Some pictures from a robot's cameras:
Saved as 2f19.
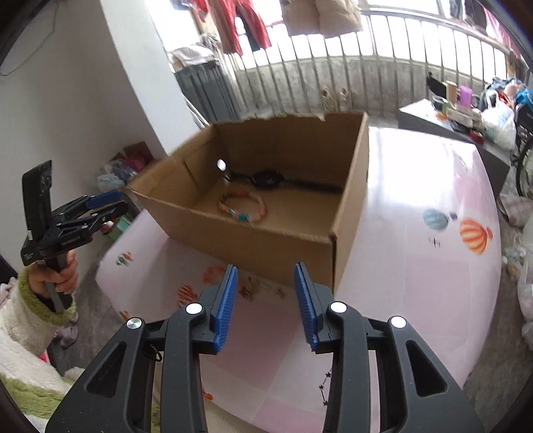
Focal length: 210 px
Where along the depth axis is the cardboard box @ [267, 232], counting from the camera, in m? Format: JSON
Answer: {"result_m": 0.147}
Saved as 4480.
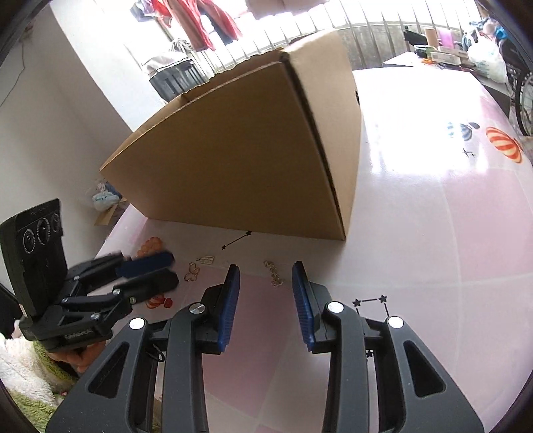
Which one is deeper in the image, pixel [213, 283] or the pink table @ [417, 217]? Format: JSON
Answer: {"result": "pixel [213, 283]"}
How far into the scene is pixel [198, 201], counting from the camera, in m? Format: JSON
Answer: {"result_m": 0.156}
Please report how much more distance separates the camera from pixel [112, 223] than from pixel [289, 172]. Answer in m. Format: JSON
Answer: {"result_m": 0.927}
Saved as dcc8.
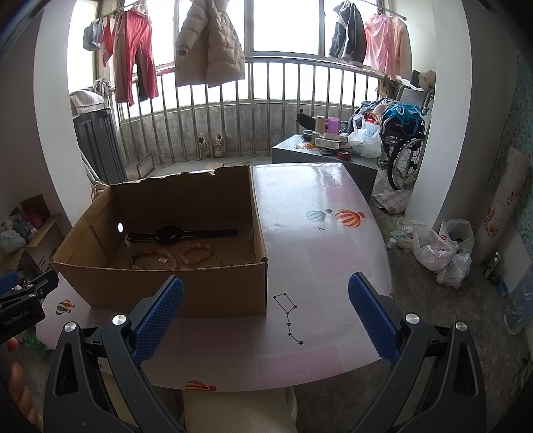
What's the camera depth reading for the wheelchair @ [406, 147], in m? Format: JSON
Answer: {"result_m": 1.154}
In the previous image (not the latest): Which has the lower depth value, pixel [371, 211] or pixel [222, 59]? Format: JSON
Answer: {"result": "pixel [371, 211]"}
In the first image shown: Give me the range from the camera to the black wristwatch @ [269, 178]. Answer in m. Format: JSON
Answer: {"result_m": 0.357}
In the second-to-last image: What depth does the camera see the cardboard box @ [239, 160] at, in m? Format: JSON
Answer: {"result_m": 0.097}
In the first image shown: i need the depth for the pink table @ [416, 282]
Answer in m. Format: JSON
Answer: {"result_m": 0.176}
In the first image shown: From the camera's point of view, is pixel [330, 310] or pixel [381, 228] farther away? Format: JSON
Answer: {"result": "pixel [381, 228]"}
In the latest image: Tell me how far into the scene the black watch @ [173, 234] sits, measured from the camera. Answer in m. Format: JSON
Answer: {"result_m": 0.350}
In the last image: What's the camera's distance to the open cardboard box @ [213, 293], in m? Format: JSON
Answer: {"result_m": 0.198}
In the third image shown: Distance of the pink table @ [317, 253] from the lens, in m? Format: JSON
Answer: {"result_m": 0.333}
